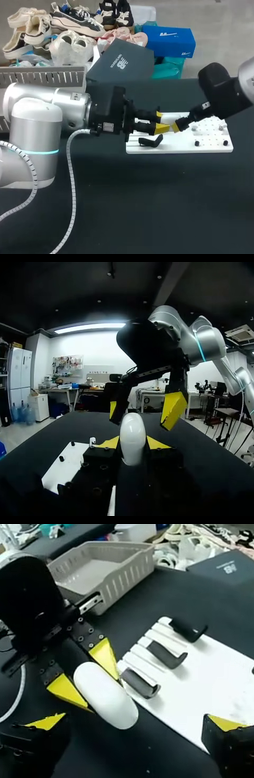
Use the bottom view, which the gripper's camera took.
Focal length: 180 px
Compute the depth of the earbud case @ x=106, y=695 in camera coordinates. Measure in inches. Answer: 4.3 inches or so.
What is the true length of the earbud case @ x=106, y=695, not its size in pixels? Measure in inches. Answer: Somewhere around 2.2 inches.
